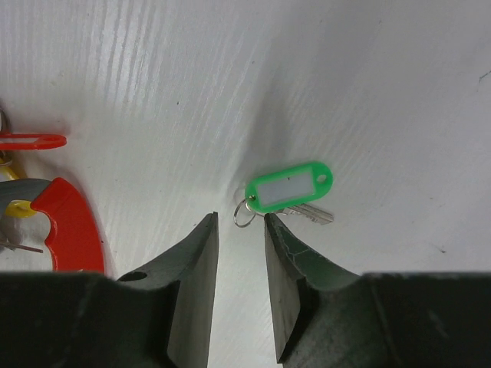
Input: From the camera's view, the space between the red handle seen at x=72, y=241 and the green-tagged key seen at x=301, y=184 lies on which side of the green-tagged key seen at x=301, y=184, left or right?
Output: Left.
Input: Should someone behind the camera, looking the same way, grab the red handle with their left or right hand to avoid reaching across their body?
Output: Left.
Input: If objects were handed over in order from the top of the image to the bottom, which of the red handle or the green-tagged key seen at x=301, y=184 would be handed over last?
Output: The red handle.
